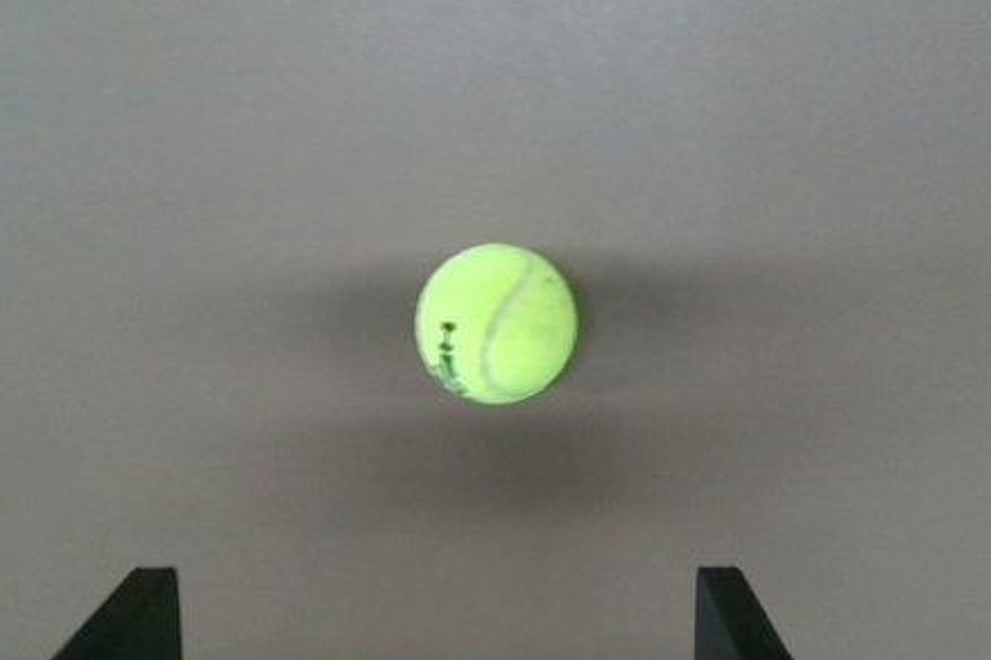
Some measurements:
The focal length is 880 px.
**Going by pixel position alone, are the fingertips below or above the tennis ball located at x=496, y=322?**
Below

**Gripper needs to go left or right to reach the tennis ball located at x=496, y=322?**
Right

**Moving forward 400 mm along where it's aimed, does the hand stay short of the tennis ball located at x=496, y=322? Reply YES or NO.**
NO

